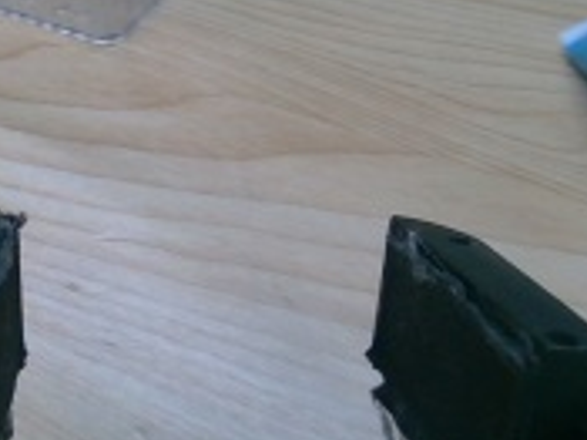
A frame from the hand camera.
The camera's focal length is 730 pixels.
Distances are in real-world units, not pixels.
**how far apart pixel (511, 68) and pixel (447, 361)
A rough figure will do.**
6 inches.

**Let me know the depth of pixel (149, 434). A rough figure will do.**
5 inches.

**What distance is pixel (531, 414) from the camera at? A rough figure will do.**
3 inches.

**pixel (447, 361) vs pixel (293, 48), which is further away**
Pixel (293, 48).

